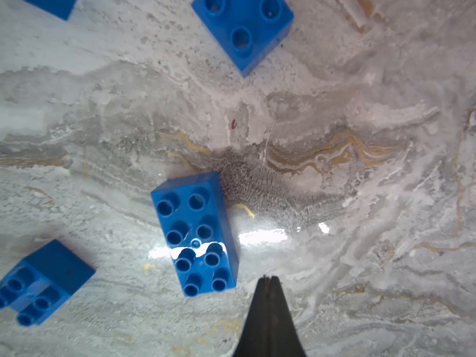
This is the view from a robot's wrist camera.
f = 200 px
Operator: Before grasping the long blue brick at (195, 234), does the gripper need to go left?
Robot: Yes.
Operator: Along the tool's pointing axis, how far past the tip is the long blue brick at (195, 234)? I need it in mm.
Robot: 20 mm.
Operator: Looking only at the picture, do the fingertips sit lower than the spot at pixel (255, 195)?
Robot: Yes.
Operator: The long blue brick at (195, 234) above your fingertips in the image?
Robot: Yes.
